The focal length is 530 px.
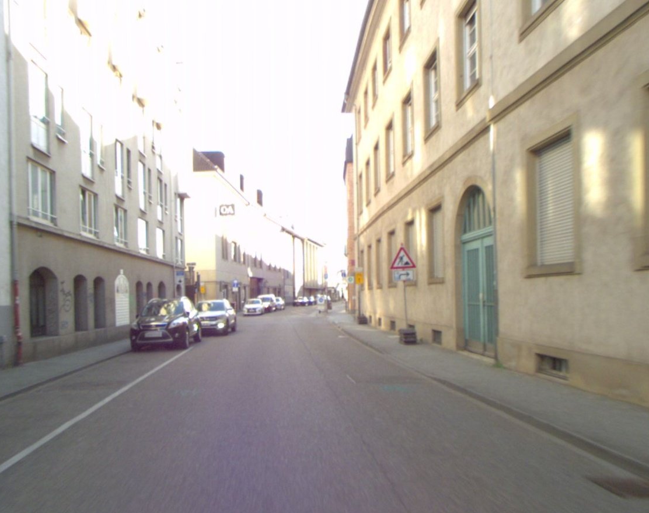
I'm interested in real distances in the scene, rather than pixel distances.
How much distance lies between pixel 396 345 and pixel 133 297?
11.2 metres

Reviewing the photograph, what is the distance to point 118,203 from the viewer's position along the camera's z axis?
65.4 ft

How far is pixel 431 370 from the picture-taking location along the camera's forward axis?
11.9 m

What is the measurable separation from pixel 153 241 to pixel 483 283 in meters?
17.3

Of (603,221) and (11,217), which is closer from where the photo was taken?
(603,221)

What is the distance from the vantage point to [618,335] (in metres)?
7.47

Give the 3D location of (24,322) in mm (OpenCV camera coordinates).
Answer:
(-7370, 1583, 12089)

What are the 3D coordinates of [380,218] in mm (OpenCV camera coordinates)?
(2249, -1568, 23657)

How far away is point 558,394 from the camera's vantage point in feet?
28.3

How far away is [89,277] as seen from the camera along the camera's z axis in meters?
16.5

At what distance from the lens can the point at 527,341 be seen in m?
9.83

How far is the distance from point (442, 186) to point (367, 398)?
25.6 feet

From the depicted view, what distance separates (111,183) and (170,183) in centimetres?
1012

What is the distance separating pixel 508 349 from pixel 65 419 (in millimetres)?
7946

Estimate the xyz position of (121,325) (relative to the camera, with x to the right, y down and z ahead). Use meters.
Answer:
(-7.91, 2.67, 19.49)

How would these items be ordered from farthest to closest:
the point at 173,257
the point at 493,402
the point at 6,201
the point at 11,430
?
the point at 173,257, the point at 6,201, the point at 493,402, the point at 11,430

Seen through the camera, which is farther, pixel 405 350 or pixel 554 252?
pixel 405 350

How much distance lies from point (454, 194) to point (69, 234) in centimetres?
1083

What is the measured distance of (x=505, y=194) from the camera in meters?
10.7

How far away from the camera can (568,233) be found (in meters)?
8.99

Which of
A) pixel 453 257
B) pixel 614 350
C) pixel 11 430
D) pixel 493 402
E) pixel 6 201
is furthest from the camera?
pixel 453 257

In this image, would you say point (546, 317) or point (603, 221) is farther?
point (546, 317)

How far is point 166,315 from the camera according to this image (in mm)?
18953
